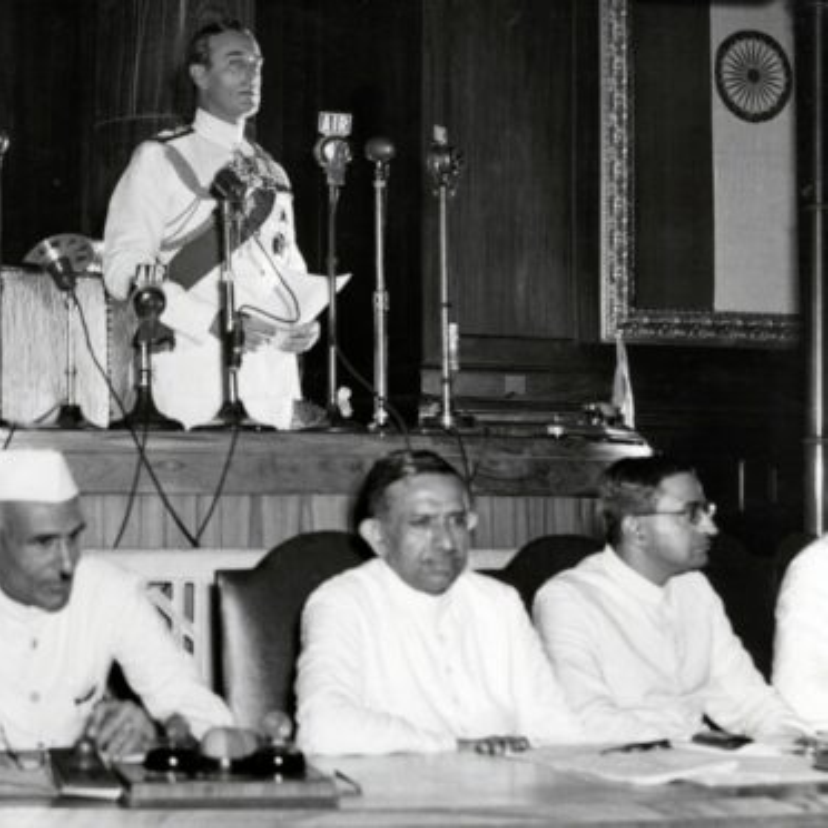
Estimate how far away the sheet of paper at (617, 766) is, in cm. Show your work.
Opposite edges: (525, 761), (736, 761)
Real size ≈ 37.4 cm
Size in pixels = 736 − 525 = 211 px
Focal length ≈ 1770 px
Depth = focal length × real size ÷ size in pixels = 1770 × 37.4 ÷ 211 = 313.7 cm
